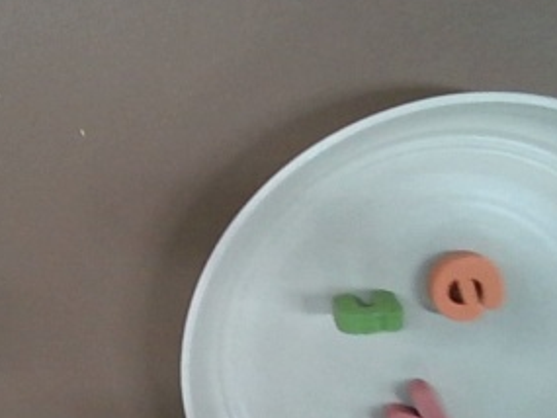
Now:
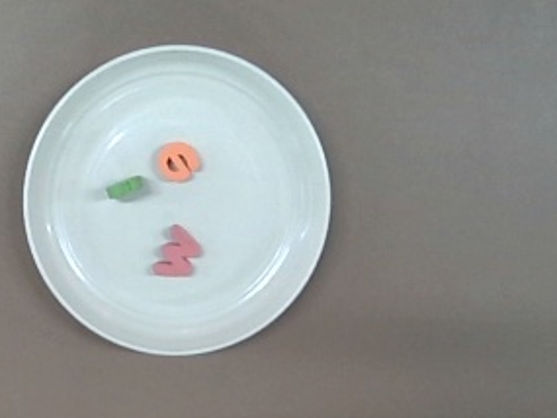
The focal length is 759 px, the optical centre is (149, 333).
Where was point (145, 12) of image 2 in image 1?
[494, 11]
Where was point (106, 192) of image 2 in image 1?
[326, 303]
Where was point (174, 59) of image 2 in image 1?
[533, 118]
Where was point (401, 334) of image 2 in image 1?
out of view
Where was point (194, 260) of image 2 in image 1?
out of view
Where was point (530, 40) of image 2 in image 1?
out of view
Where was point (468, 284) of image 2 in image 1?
out of view
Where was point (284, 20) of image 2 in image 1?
out of view
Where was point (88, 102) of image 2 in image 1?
[350, 154]
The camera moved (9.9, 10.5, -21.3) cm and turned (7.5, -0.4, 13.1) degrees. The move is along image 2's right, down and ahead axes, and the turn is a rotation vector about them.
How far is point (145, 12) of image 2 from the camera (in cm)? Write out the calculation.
In image 1: (494, 11)
Lens distortion: small
Corrected for the turn = (494, 11) rotated by (-7.5, 0.4, -13.1) degrees = (416, 56)
Parallax in x = 416 − 145 = 271 px
Pixels from centre = 416 − 149 = 267 px
Depth = (focal length × move right − pixels from centre × move ahead) / parallax = (759 × 9.9 − 267 × (-21.3)) / 271 = (7514.1 − (-5687.1)) / 271 = 13201.2 / 271 = 48.7 cm
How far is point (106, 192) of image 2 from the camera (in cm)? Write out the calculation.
In image 1: (326, 303)
Lens distortion: small
Corrected for the turn = (326, 303) rotated by (-7.5, 0.4, -13.1) degrees = (331, 362)
Parallax in x = 331 − 106 = 225 px
Pixels from centre = 331 − 149 = 182 px
Depth = (focal length × move right − pixels from centre × move ahead) / parallax = (759 × 9.9 − 182 × (-21.3)) / 225 = (7514.1 − (-3876.6)) / 225 = 11390.7 / 225 = 50.6 cm
